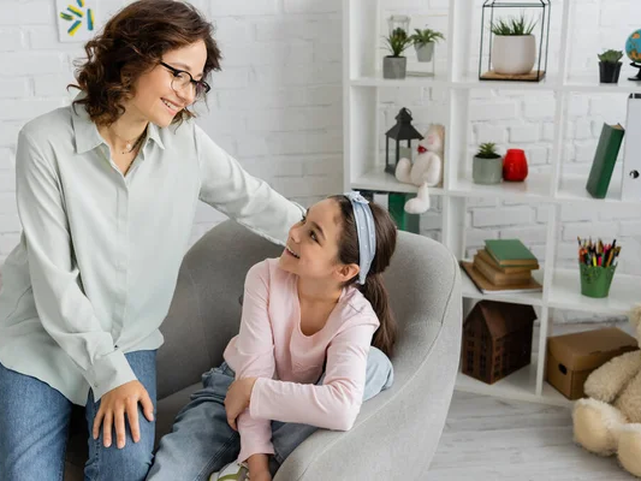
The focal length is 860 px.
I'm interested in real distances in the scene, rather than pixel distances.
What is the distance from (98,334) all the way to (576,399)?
5.02ft

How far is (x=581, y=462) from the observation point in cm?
230

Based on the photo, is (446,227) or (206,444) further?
(446,227)

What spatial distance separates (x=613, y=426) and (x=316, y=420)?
3.72 feet

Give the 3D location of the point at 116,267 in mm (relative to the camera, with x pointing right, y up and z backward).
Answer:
(-403, -53, -1702)

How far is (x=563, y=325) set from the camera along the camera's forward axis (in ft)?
10.0

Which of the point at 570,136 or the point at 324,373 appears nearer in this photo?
the point at 324,373

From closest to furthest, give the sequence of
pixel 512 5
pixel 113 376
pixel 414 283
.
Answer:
pixel 113 376 < pixel 414 283 < pixel 512 5

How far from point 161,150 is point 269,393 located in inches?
21.7

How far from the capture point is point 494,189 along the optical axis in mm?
2474

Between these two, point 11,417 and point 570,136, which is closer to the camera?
point 11,417

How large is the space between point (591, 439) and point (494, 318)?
18.2 inches

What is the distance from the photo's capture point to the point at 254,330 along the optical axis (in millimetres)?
1624

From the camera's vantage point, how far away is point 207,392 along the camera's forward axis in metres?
1.72

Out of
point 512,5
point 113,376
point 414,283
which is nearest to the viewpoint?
point 113,376

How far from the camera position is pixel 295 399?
4.87 feet

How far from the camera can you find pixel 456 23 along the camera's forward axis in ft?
7.66

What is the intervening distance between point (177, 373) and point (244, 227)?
1.21 feet

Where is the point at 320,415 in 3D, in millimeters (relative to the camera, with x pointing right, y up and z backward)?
(0, -296, -1464)

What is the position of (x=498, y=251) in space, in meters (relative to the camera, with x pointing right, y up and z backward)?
(0.53, -0.03, -2.59)

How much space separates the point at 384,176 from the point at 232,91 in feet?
1.83

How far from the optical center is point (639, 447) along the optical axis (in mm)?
2167

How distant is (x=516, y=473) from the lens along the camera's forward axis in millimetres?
2258
